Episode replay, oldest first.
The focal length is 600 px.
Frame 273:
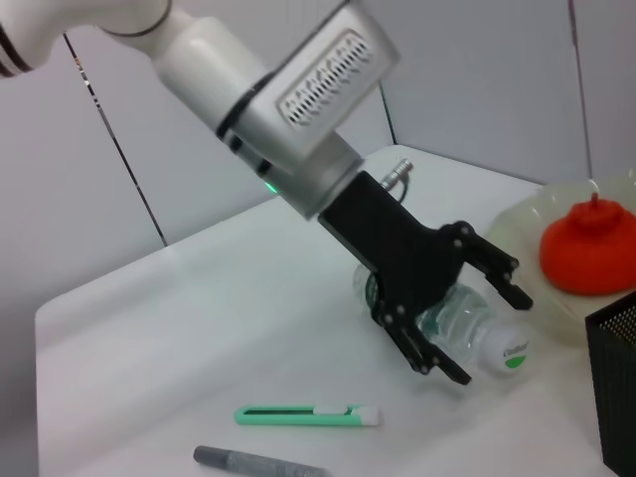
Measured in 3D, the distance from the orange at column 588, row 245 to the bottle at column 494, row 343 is 13 centimeters.
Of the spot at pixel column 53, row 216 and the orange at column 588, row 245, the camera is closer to the orange at column 588, row 245.
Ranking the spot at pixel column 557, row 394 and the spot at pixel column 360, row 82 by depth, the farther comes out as the spot at pixel column 557, row 394.
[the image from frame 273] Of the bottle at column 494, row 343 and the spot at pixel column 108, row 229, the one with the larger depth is the spot at pixel column 108, row 229.
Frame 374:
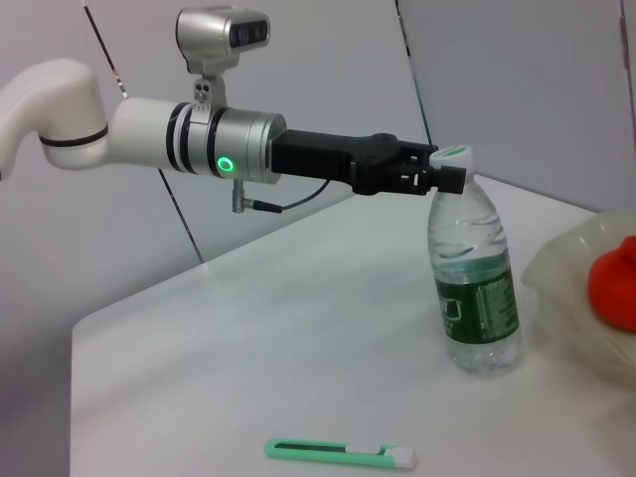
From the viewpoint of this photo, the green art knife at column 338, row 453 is 45 centimeters away.
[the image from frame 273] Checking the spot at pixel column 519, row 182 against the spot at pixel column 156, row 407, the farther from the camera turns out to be the spot at pixel column 519, row 182.
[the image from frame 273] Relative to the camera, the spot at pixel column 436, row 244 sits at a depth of 41 centimeters.
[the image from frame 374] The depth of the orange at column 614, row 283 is 48 centimeters.
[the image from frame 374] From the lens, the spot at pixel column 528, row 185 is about 78 centimeters away.
